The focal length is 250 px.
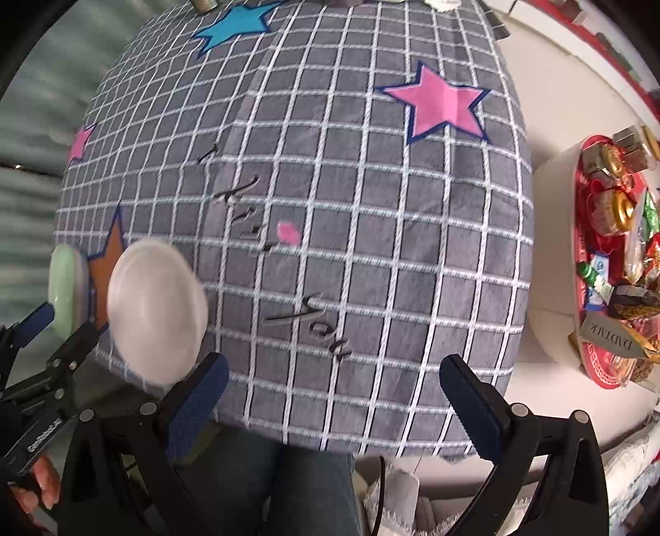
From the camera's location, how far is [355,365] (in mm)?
207

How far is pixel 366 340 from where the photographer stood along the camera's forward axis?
0.207 m

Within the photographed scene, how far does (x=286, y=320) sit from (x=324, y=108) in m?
0.202

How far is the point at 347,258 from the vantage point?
20.7 centimetres

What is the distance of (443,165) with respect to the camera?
7.63 inches

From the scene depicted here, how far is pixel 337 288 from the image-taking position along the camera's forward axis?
0.685 feet

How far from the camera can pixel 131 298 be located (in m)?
0.196

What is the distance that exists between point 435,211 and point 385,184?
48 millimetres

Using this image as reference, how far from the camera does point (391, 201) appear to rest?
0.202 meters

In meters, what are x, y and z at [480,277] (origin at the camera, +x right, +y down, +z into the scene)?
(0.126, 0.000, 0.188)

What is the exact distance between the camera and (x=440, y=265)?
7.68 inches

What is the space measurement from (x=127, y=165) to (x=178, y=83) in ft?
0.430

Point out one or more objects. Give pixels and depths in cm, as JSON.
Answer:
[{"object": "white plate", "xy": [156, 313], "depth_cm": 21.3}]

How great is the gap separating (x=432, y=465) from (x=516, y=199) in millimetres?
866

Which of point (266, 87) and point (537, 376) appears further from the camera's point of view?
point (537, 376)

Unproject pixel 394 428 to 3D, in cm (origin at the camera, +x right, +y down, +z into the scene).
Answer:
(5.8, 14.0, 20.0)

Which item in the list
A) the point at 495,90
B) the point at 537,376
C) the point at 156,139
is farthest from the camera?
the point at 537,376

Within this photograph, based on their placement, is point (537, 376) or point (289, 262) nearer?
point (289, 262)
